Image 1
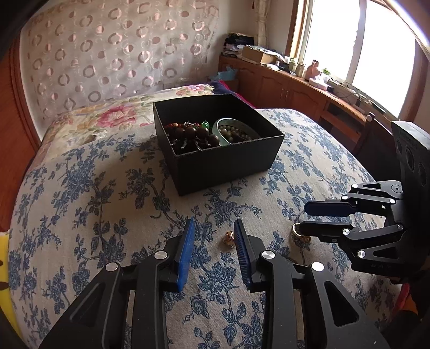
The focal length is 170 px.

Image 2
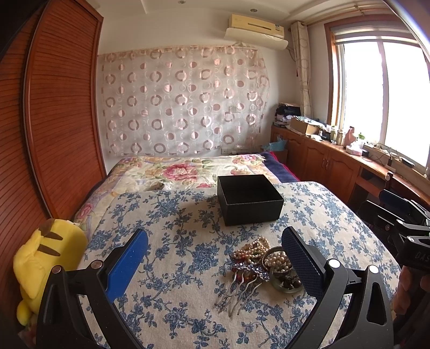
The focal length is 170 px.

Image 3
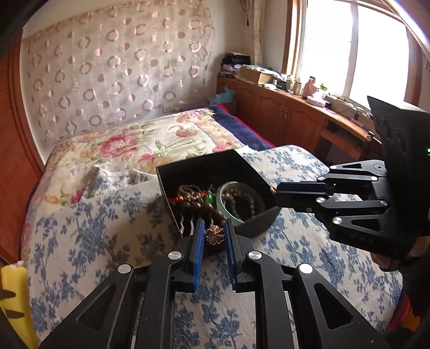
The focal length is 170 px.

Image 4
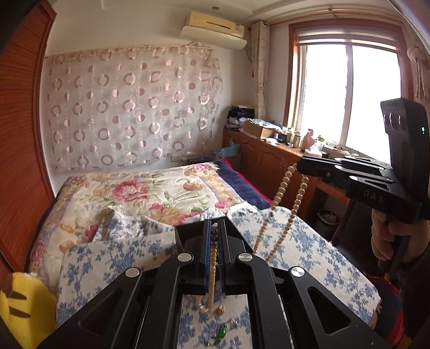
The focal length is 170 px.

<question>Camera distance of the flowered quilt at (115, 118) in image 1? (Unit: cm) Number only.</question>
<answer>82.4</answer>
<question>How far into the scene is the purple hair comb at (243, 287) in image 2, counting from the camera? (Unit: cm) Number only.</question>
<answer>21.5</answer>
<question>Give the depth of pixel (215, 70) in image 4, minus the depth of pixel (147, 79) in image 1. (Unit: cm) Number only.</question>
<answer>40.0</answer>
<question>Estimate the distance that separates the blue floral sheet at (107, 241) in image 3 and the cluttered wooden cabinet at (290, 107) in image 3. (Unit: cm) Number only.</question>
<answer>150.8</answer>
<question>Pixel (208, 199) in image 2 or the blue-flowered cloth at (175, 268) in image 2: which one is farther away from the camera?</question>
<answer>pixel (208, 199) in image 2</answer>
